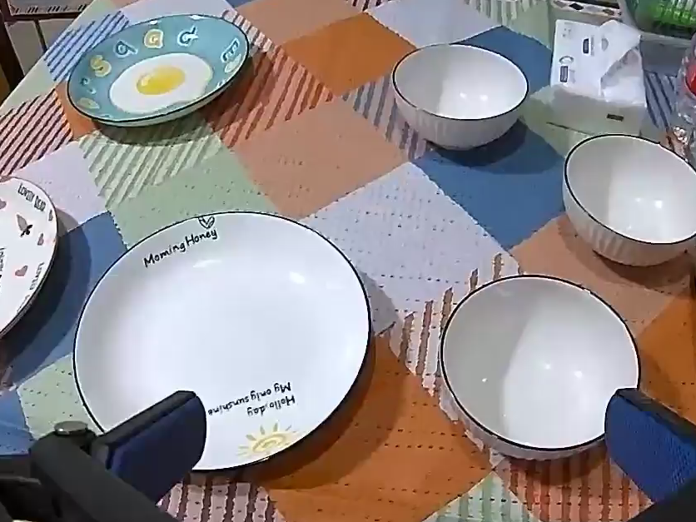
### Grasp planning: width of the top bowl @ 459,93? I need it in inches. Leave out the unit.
4.6

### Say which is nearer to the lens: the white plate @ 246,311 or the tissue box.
white plate

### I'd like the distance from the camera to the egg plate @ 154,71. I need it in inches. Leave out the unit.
24.5

